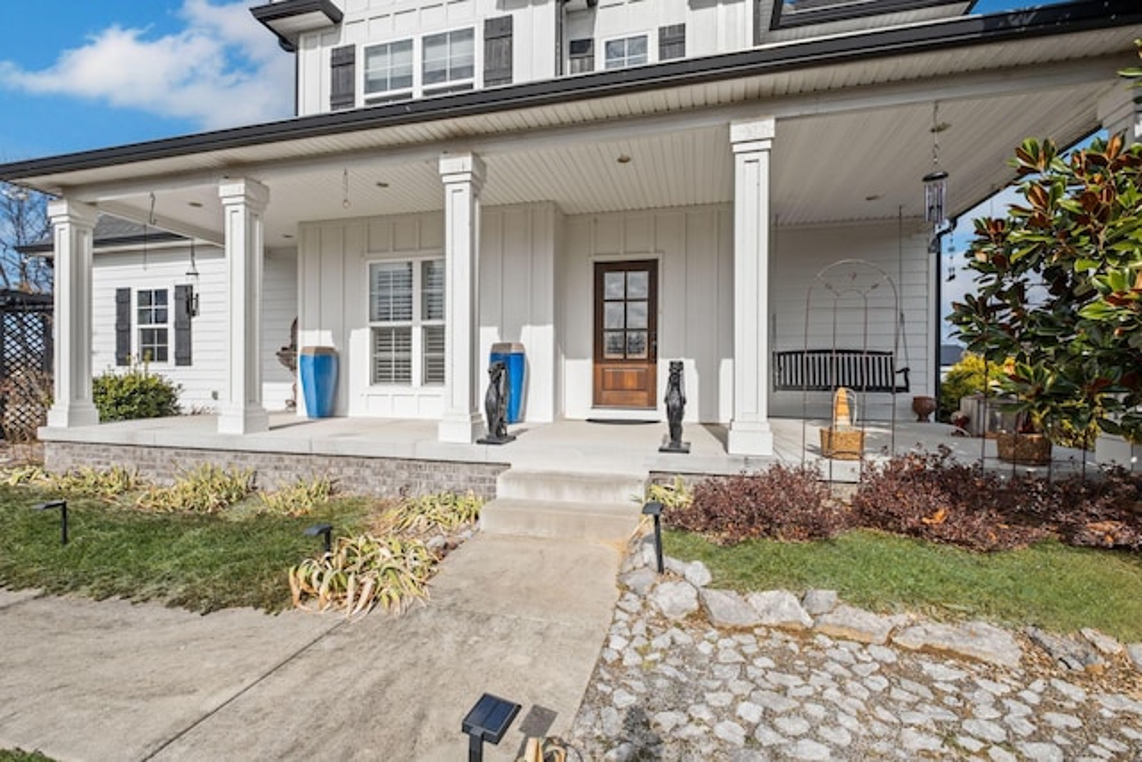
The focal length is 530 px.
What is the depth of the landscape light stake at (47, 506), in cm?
375.2
